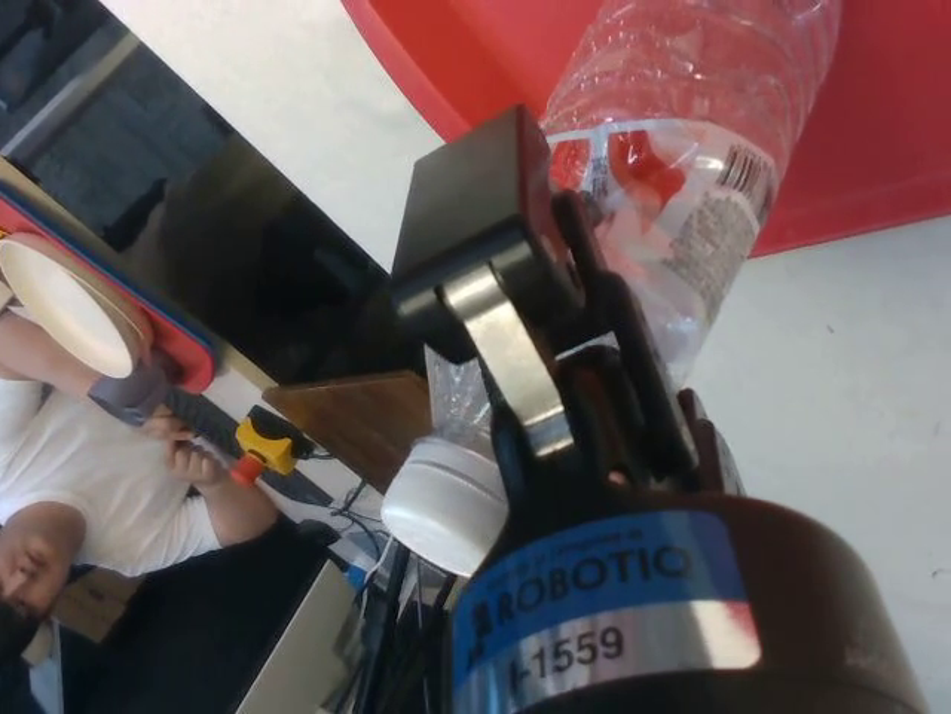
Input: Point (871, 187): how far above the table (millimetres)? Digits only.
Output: 0
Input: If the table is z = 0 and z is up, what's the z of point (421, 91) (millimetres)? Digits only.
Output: 25
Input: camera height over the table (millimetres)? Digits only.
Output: 273
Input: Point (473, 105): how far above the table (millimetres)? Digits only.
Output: 18
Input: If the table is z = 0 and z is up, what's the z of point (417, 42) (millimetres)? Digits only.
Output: 18
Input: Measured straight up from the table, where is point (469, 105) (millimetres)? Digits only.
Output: 19
